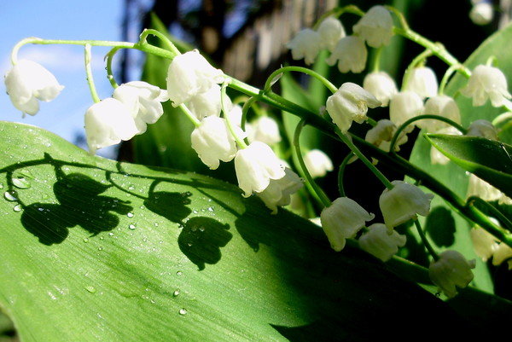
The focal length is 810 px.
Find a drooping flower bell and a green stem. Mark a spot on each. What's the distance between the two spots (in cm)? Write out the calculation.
Drooping flower bell: at (31, 86), depth ≈ 11.5 cm
Green stem: at (305, 169), depth ≈ 12.2 cm
Offset across the image ≈ 4.1 cm
Depth offset = 12.2 - 11.5 = 0.7 cm
Straight-line distance = √(offset across the image² + depth offset²) = √(4.1² + 0.7²) = 4.2 cm
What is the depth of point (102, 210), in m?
0.12
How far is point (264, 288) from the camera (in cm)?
11.5
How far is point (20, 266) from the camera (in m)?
0.11
